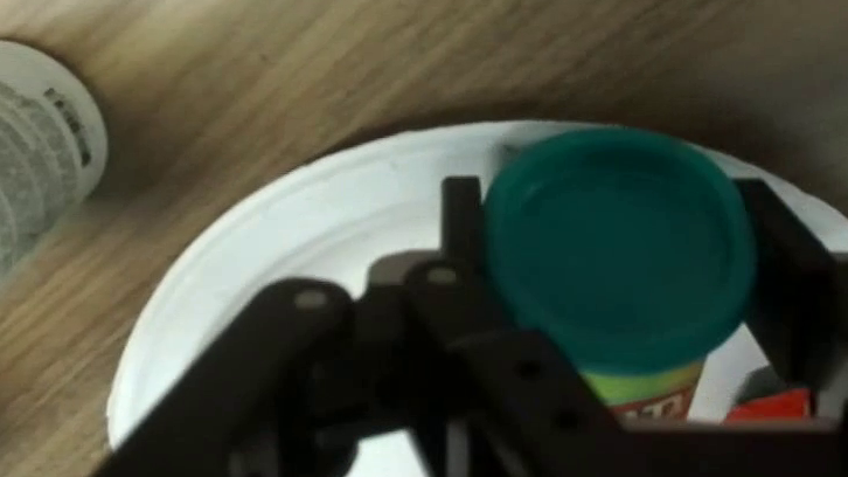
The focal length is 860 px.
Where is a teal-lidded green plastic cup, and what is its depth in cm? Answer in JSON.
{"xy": [619, 232], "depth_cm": 15.6}
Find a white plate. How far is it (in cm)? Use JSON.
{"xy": [349, 211], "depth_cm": 19.0}
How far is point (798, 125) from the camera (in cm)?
19.0
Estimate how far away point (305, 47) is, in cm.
19.5
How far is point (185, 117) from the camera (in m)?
0.205
